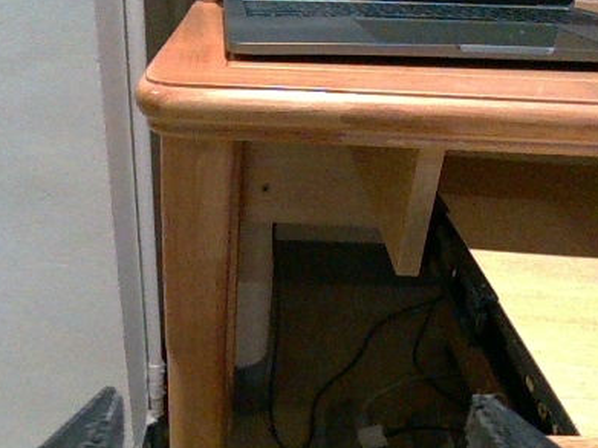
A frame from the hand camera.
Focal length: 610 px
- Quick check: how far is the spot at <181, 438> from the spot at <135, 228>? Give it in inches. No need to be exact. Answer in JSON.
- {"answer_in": 14}
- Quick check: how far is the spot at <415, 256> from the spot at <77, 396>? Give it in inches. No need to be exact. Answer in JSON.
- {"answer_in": 23}
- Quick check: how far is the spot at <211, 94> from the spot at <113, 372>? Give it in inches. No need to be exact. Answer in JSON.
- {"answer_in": 22}
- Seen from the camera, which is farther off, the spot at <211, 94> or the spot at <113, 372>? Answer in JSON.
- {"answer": "spot at <113, 372>"}
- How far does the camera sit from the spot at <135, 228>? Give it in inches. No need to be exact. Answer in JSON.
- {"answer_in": 28}
